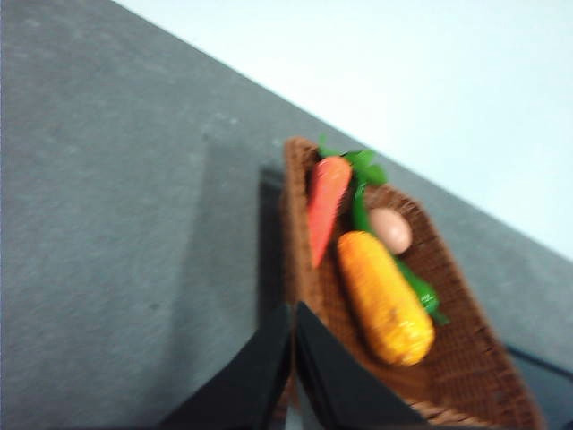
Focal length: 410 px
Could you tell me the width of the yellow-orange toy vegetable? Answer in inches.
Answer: 1.9 in.
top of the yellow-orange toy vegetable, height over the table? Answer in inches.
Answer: 2.5 in.
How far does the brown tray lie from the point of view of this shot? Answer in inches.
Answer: 12.8 in.
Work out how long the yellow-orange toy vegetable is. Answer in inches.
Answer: 5.0 in.
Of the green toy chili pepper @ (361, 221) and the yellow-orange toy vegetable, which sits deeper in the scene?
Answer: The green toy chili pepper.
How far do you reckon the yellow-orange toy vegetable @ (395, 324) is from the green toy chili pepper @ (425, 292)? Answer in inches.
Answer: 3.3 in.
